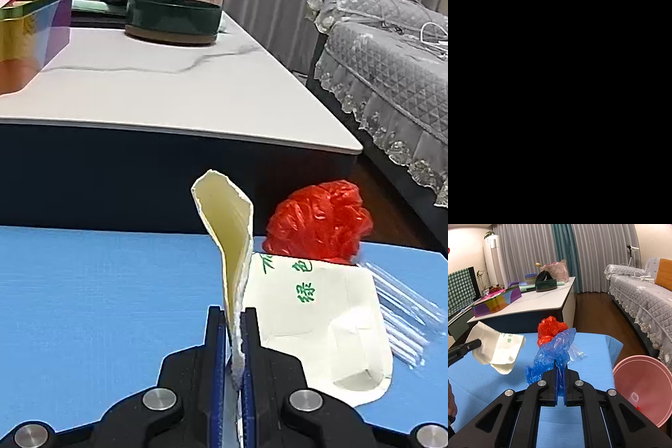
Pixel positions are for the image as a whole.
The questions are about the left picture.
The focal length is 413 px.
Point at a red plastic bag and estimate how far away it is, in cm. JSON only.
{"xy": [319, 221], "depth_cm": 29.6}
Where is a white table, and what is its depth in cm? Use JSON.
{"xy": [99, 88], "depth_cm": 33.9}
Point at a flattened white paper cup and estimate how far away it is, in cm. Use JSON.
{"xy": [319, 315], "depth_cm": 18.9}
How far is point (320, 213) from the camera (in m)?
0.295
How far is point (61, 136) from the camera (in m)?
0.279
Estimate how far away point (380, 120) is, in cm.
117.0
